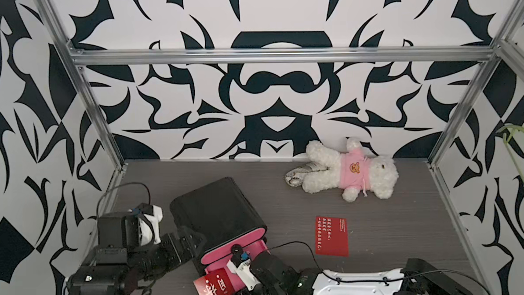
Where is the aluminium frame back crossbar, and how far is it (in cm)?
(77, 54), 93.0 cm
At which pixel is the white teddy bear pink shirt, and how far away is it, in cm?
(357, 171), 109.3 cm
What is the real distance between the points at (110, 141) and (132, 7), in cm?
47.9
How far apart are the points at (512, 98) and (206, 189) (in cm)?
86.0
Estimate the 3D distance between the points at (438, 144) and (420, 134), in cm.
8.3
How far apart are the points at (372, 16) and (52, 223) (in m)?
1.015
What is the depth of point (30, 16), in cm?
81.0
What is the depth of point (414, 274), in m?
0.501
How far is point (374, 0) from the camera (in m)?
0.850
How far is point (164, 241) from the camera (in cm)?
64.1
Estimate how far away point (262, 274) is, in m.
0.682
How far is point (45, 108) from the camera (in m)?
0.875
